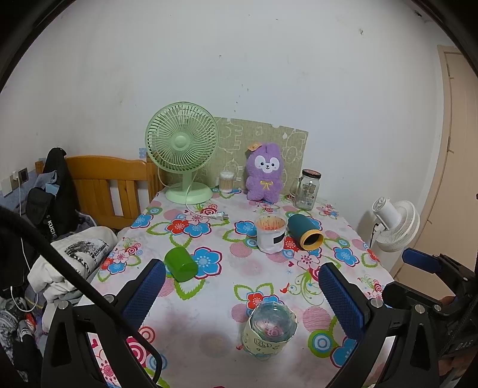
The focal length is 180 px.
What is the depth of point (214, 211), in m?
0.577
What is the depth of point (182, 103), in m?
0.430
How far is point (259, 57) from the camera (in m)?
0.527
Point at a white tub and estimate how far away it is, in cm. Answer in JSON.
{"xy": [269, 234], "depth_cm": 39.3}
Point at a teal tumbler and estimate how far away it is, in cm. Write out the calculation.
Pixel: (305, 231)
Edges: (294, 239), (314, 224)
Apparent span = √((314 − 294)² + (239 − 224)²) = 25 px
Actual span ≈ 6.5 cm
Distance from the camera = focal length × actual span / apparent span = 180 × 6.5 / 25 = 46.8 cm
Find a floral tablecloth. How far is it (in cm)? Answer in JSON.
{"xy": [209, 322], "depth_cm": 25.0}
